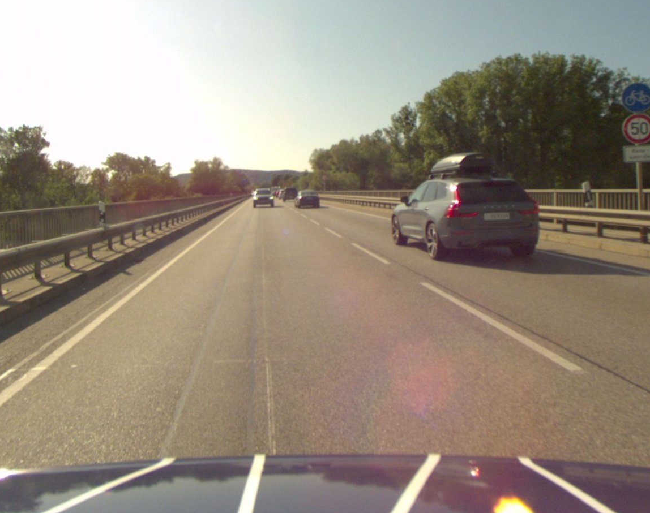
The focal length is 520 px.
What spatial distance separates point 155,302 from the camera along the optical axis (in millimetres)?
7718

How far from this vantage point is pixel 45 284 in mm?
8234

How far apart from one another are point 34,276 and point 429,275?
6.70 m

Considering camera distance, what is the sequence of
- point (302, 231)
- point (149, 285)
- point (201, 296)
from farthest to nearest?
1. point (302, 231)
2. point (149, 285)
3. point (201, 296)

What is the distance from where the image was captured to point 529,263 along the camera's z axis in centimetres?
1029

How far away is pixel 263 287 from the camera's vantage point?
863 centimetres

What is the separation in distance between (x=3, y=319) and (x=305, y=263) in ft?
20.4

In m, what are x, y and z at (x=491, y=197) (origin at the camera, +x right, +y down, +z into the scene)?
(2.86, -1.09, 9.52)

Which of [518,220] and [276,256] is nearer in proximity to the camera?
[518,220]

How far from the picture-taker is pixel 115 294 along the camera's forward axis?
831cm

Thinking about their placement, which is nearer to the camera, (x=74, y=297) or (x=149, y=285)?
(x=74, y=297)

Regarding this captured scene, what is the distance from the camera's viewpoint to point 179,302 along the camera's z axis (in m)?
7.61

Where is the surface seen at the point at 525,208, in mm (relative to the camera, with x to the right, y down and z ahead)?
(3372, -868, 9352)

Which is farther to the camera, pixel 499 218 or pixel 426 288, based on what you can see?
pixel 499 218

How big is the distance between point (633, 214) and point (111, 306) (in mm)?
11616

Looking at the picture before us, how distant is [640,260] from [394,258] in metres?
4.42

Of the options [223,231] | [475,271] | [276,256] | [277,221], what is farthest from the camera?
[277,221]

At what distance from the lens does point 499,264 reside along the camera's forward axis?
33.4 feet

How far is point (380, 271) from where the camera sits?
9967 millimetres

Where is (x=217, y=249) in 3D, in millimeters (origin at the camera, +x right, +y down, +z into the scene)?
(-3139, -203, 14452)

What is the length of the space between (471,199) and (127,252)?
8.34 meters

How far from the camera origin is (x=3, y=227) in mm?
8994

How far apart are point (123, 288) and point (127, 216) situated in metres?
9.84
